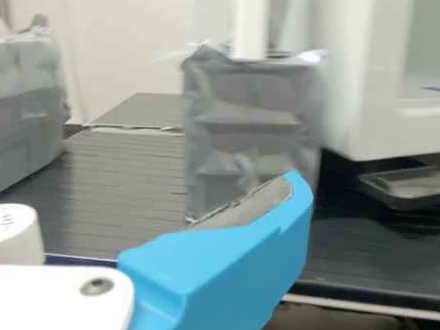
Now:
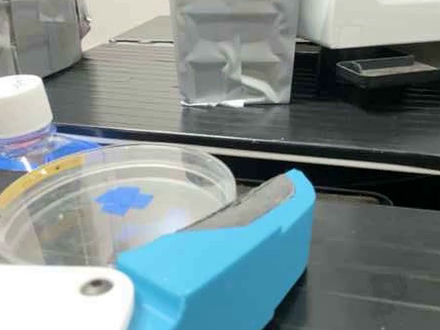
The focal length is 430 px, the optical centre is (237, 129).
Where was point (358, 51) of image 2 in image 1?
[380, 162]
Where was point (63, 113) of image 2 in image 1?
[48, 235]
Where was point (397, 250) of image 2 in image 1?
out of view
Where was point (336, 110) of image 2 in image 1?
[364, 231]
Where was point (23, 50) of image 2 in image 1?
out of view
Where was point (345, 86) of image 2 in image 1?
[361, 195]
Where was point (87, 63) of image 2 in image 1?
[67, 159]
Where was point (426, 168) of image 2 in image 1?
out of view
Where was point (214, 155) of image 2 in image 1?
hidden
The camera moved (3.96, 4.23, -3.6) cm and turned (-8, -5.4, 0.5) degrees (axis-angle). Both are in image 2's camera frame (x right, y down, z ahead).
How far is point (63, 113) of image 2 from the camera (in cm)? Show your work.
In image 1: (48, 235)
Lens distortion: small
With the camera's turn undone = (48, 235) rotated by (8, 5.4, -0.5) degrees = (99, 172)
Parallax in y = 172 − 113 = 59 px
Pixels from centre = 172 − 129 = 43 px
Depth = (focal length × move down − pixels from centre × move ahead) / parallax = (430 × 4.23 − 43 × (-3.6)) / 59 = (1818.9 − (-154.8)) / 59 = 1973.7 / 59 = 33.5 cm
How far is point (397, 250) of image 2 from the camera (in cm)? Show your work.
In image 1: out of view, so can't triangulate
Estimated depth ≈ 17.0 cm
